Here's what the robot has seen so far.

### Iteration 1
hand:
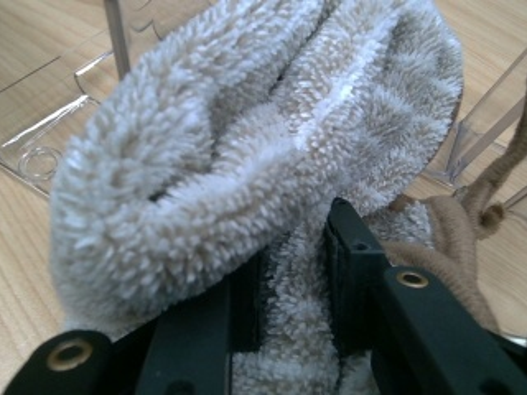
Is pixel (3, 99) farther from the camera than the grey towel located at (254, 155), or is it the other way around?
Pixel (3, 99)
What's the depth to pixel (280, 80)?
0.081 m
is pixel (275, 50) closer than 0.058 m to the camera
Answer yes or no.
No
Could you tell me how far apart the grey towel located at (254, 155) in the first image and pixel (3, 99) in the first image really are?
0.139 m

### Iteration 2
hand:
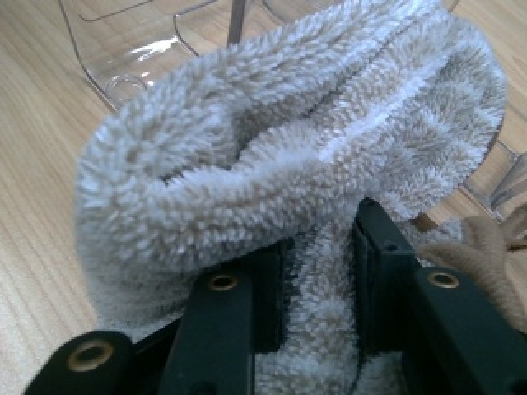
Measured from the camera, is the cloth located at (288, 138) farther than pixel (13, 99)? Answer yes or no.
No
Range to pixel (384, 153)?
0.082 m
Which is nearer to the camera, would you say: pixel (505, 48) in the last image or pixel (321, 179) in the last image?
Pixel (321, 179) in the last image

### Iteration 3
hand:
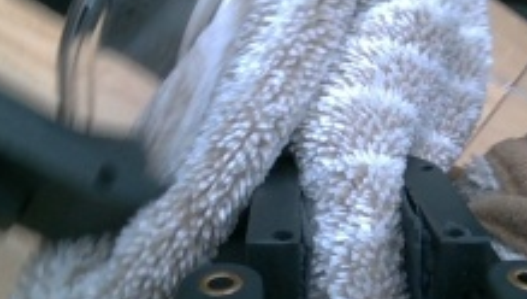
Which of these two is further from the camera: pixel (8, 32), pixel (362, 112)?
Pixel (8, 32)
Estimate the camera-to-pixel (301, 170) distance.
0.085 m
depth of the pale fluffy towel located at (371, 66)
0.086 m
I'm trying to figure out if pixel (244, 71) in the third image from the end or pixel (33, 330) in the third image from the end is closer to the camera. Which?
Pixel (244, 71) in the third image from the end

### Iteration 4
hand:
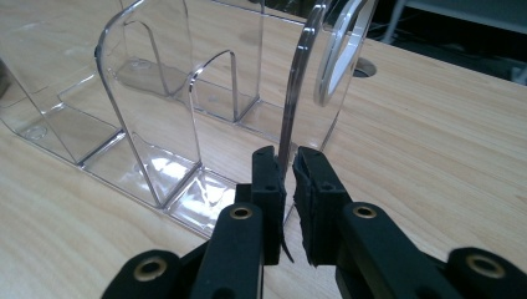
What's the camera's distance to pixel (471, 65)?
1.641 m
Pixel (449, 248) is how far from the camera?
0.178 m
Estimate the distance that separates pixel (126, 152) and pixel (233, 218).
0.186 m
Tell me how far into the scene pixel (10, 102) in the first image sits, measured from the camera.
0.150 m

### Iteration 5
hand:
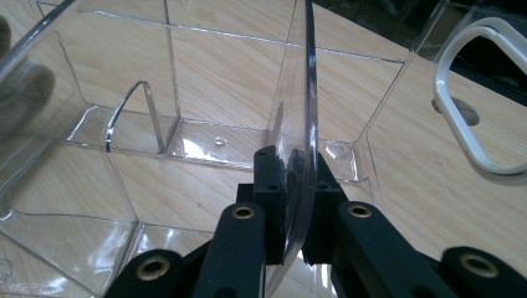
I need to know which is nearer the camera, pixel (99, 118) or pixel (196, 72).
Pixel (99, 118)
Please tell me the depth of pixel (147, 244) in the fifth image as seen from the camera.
0.165 m

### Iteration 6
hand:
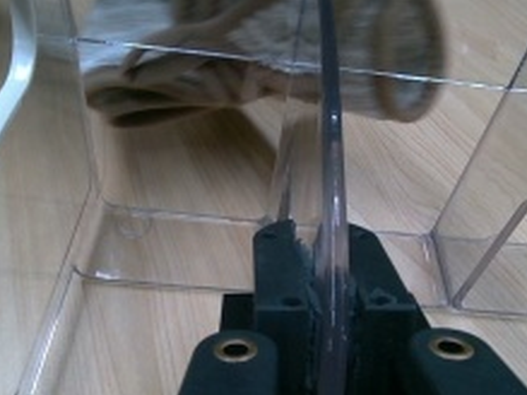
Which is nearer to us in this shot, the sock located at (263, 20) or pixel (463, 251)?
The sock located at (263, 20)
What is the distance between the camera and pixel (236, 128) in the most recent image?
0.295 m
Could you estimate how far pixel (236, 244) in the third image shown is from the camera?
0.078 m
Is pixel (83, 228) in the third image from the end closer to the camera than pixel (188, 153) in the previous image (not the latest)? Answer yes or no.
Yes
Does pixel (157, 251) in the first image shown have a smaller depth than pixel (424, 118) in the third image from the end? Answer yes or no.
Yes
